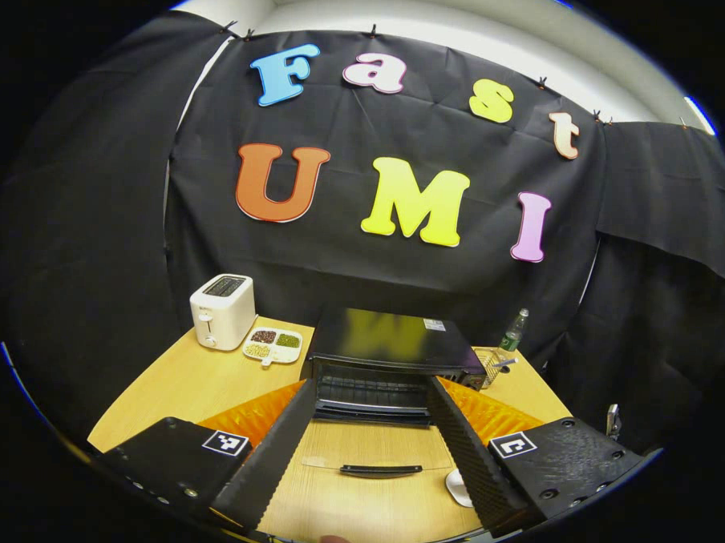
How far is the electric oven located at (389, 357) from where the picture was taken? Approx. 16.6 in.
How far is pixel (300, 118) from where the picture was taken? Approx. 28.2 in.
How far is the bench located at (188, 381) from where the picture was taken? Approx. 16.7 in.
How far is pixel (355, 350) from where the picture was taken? Approx. 16.9 in.
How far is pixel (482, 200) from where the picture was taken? Approx. 30.7 in.
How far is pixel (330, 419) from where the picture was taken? Approx. 16.5 in.
